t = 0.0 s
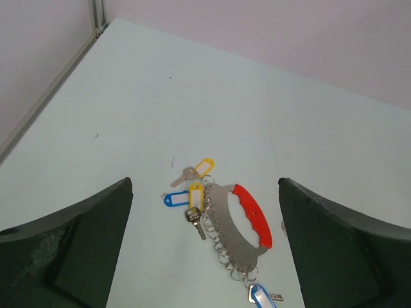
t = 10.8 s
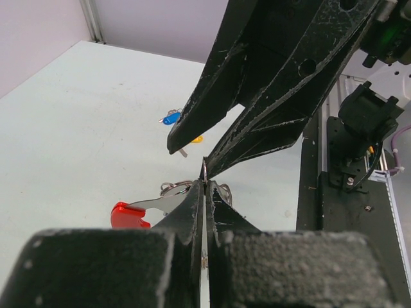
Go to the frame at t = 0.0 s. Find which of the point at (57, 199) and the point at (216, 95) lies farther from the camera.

The point at (216, 95).

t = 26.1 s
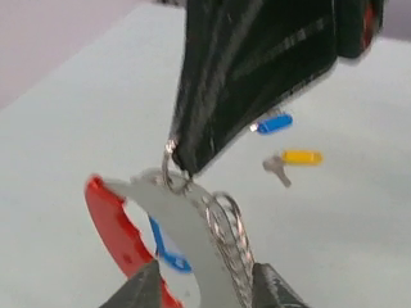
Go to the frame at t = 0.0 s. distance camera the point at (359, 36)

600 millimeters.

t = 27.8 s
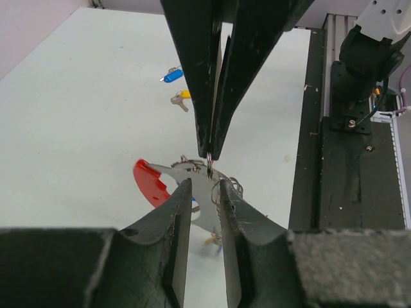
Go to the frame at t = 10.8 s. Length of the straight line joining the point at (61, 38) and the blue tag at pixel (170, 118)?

452 millimeters.

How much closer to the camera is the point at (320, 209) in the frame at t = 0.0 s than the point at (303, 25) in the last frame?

604 millimeters.

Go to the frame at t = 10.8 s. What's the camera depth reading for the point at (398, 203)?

447 millimeters.

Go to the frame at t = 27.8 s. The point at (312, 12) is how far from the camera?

676 millimeters.

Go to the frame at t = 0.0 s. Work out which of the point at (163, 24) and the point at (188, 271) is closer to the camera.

The point at (188, 271).

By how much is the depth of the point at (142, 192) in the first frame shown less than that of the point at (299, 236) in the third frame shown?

119 millimeters.

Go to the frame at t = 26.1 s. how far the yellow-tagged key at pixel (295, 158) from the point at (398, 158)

119 millimeters.

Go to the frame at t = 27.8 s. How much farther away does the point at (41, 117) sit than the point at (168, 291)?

462 millimeters.

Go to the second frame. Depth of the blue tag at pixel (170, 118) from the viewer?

566 millimeters.

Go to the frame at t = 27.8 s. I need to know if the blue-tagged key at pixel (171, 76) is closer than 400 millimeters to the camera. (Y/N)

N.

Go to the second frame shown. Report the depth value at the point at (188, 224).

84 millimeters.

